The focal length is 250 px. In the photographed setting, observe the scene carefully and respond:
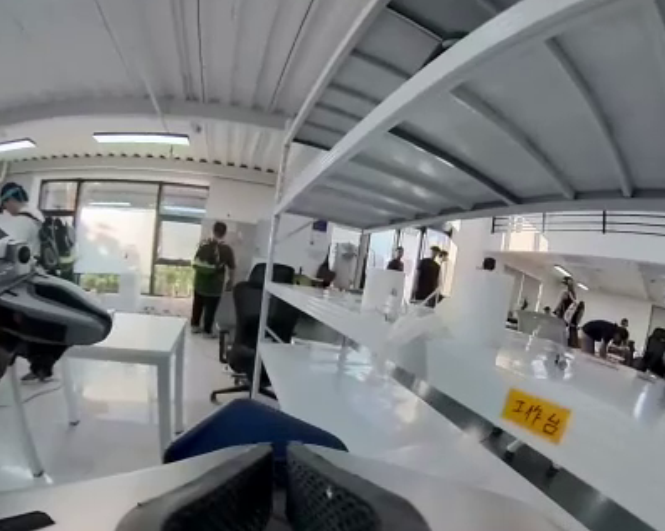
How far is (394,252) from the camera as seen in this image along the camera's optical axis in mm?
5867

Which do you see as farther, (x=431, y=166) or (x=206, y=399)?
(x=206, y=399)

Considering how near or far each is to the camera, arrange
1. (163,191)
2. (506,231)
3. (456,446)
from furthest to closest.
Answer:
(506,231) > (163,191) > (456,446)

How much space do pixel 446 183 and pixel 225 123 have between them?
2.721m

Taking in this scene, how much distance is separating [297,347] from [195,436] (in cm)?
108.6

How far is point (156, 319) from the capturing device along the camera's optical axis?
1.119 meters

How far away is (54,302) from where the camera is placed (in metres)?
0.148

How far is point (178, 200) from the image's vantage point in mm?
4276

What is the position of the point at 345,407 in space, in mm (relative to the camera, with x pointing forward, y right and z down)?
(837, 65, 513)

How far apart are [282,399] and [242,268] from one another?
11.796 ft

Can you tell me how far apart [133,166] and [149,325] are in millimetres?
4299

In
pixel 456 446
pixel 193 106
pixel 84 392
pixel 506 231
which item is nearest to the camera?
pixel 456 446

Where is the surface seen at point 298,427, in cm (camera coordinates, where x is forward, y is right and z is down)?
(40.4, -5.3, 30.0)

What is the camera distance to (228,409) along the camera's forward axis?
43.1cm

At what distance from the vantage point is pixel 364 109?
3.672 feet

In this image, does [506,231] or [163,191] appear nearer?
[163,191]

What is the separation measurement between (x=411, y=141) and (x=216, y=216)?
436.1 centimetres

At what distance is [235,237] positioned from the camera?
4075 mm

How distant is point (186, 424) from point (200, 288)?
7.662 ft

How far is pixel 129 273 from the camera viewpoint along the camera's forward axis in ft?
11.268

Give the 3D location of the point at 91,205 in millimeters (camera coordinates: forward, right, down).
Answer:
(3574, -4452, -1433)

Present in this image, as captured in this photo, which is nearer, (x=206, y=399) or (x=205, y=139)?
(x=206, y=399)

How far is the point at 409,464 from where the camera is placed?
21.88 inches
